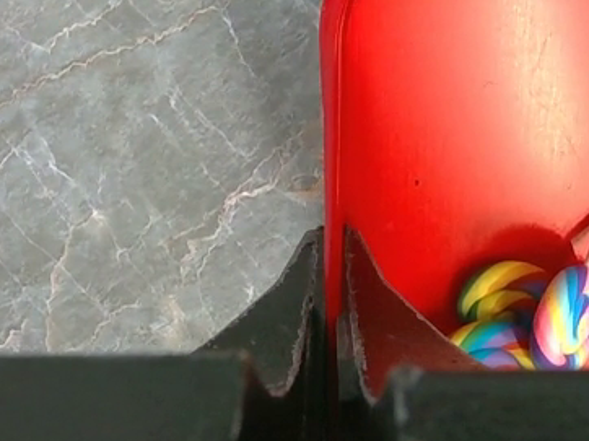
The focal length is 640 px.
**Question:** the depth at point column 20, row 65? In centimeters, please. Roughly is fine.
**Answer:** 21 cm.

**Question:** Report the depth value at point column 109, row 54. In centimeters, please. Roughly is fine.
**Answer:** 20 cm.

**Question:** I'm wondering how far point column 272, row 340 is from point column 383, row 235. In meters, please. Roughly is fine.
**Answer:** 0.08 m.

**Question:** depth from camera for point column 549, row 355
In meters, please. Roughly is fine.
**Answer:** 0.15 m.

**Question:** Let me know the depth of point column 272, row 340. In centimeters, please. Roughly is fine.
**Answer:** 9 cm.

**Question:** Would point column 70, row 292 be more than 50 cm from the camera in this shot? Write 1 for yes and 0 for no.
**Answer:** 0

